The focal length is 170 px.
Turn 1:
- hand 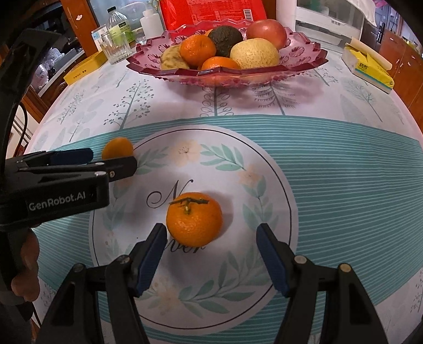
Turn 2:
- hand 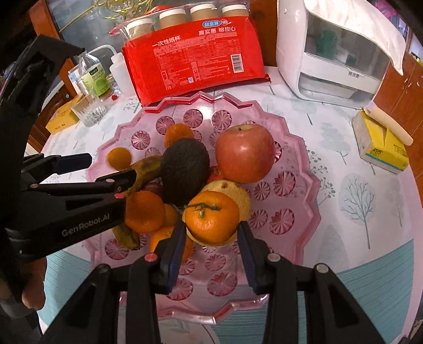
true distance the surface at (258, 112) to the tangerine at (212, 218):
15.9 cm.
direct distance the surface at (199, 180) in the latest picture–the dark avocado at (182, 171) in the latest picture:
2.1 cm.
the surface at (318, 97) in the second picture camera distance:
29.3 cm.
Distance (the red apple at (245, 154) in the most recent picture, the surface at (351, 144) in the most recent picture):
25.4 cm.
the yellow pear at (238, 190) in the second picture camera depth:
15.8 cm.
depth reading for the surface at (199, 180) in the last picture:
18.3 cm.
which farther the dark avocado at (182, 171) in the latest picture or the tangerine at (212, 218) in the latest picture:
The dark avocado.
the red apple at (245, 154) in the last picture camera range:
15.7 cm.
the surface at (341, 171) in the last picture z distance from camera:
21.5 cm.
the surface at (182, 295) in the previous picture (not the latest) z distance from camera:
10.4 cm.
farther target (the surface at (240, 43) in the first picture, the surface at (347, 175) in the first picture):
The surface at (240, 43) in the first picture.
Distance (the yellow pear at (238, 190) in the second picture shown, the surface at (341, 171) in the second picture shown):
19.6 cm.
